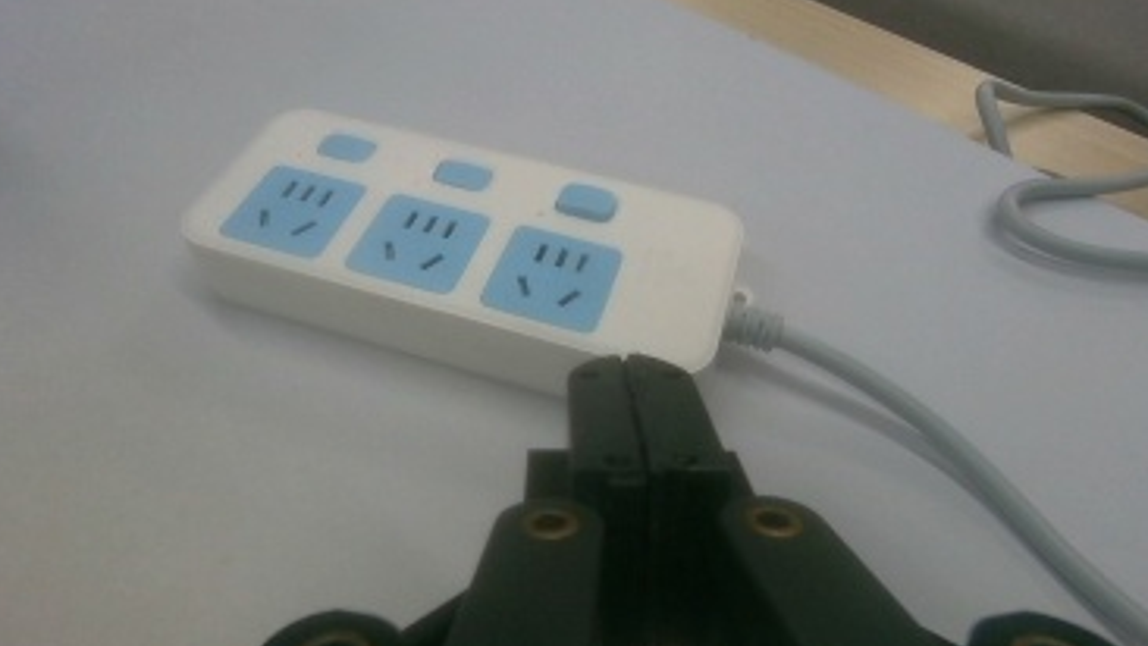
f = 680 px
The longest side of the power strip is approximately 16.4 cm.
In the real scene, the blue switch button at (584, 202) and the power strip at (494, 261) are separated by 3.6 cm, point to point.
